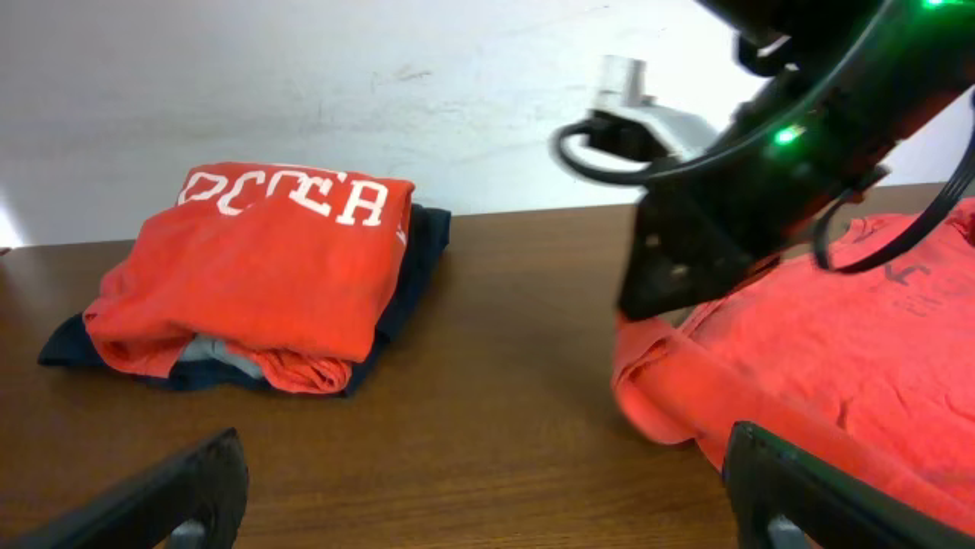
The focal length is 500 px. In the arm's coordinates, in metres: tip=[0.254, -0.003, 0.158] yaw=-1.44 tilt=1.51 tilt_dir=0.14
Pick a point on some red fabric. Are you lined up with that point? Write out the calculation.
Red fabric: at (259, 267)
Spot straight below the gripper: below the image
Offset right in the image ≈ -0.165 m
Offset up in the image ≈ 0.235 m
Image right, in the arm's axes = (cos(yaw), sin(yaw)) = (cos(-1.44), sin(-1.44)) = (0.130, -0.991)
Image up, in the arm's axes = (-sin(yaw), cos(yaw)) = (0.991, 0.130)
Move = offset right · image right + offset up · image up = -0.165 · (0.130, -0.991) + 0.235 · (0.991, 0.130) = (0.211, 0.194) m
New position = tip + move = (0.254, -0.003) + (0.211, 0.194) = (0.465, 0.191) m
Length of the move = √(0.211² + 0.194²) = 0.287 m
Lined up (within 0.02 m)? 0.287 ≥ 0.02, so no
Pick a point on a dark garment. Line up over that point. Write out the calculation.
Dark garment: at (69, 351)
Spot straight below the gripper: below the image
Offset right in the image ≈ -0.342 m
Offset up in the image ≈ 0.241 m
Image right, in the arm's axes = (cos(yaw), sin(yaw)) = (cos(-1.44), sin(-1.44)) = (0.130, -0.991)
Image up, in the arm's axes = (-sin(yaw), cos(yaw)) = (0.991, 0.130)
Move = offset right · image right + offset up · image up = -0.342 · (0.130, -0.991) + 0.241 · (0.991, 0.130) = (0.194, 0.370) m
New position = tip + move = (0.254, -0.003) + (0.194, 0.370) = (0.448, 0.367) m
Length of the move = √(0.194² + 0.370²) = 0.418 m
Lined up already (within 0.02 m)? 0.418 ≥ 0.02, so no
